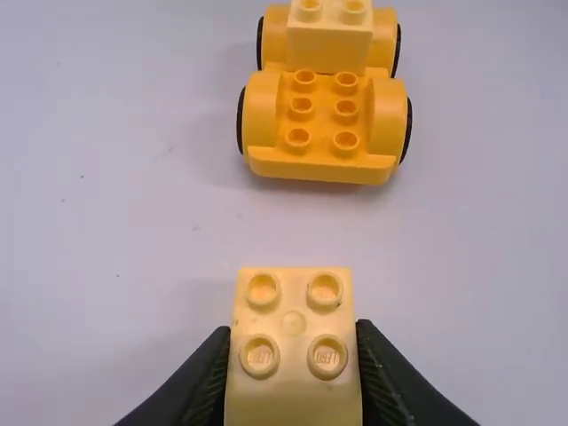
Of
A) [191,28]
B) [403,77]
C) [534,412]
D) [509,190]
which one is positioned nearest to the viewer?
[534,412]

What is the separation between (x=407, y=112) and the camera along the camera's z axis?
117mm

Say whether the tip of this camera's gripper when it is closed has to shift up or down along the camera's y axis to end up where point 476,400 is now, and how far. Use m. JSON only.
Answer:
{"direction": "down", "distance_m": 0.018}

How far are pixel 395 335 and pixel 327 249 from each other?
0.116 feet

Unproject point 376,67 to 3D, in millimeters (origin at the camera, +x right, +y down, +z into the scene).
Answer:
(35, -61, 141)

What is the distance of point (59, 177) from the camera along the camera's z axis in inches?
5.48

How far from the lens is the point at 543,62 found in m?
0.181

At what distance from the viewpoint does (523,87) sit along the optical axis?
0.171m

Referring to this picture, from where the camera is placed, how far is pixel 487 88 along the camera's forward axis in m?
0.171

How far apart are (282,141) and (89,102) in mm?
106

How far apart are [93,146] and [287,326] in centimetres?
11.8

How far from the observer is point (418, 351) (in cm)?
10.6

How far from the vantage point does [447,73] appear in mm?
176

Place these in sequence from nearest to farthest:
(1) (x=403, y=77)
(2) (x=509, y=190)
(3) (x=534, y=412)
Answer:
(3) (x=534, y=412)
(2) (x=509, y=190)
(1) (x=403, y=77)

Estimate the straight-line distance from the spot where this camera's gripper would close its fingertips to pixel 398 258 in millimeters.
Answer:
50

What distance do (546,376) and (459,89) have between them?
13.0 cm

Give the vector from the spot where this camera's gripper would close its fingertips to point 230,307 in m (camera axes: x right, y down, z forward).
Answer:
(-0.020, -0.005, 0.017)

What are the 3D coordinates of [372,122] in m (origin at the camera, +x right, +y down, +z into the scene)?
(0.027, -0.031, 0.115)

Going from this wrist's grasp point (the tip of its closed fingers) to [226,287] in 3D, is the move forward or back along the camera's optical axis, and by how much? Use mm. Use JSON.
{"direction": "forward", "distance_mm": 21}

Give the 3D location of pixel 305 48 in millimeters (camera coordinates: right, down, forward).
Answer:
(5, -64, 131)

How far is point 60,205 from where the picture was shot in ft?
0.433

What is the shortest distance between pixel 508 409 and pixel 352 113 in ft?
0.336

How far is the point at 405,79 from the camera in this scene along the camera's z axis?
173 millimetres

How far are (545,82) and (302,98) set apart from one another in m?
0.135

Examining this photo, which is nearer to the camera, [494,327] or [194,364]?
[194,364]

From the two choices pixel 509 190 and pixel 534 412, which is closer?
pixel 534 412

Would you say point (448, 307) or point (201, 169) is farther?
point (201, 169)
